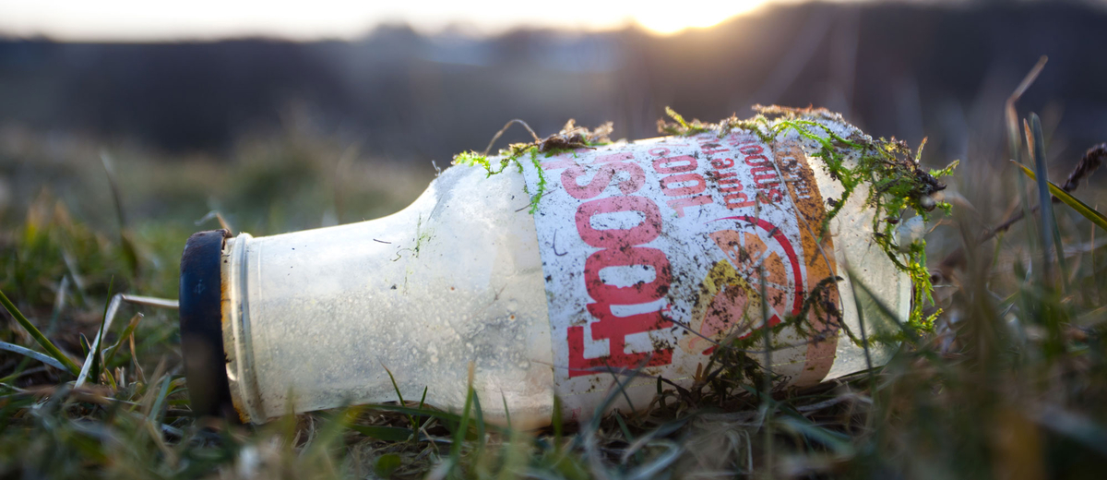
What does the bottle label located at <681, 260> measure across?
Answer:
5.8 cm
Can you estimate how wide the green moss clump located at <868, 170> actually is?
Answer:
2.6 cm
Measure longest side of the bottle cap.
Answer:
3.6 cm
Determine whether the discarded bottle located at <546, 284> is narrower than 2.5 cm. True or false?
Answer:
false
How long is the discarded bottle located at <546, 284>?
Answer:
14.4 cm
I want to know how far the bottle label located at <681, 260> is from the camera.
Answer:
14.0 cm
